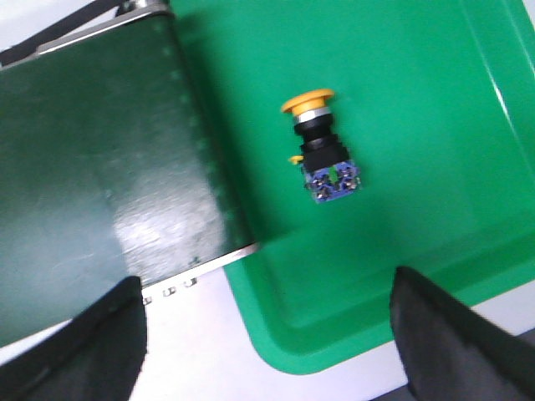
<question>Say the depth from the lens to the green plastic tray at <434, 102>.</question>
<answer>Approx. 317 mm.</answer>
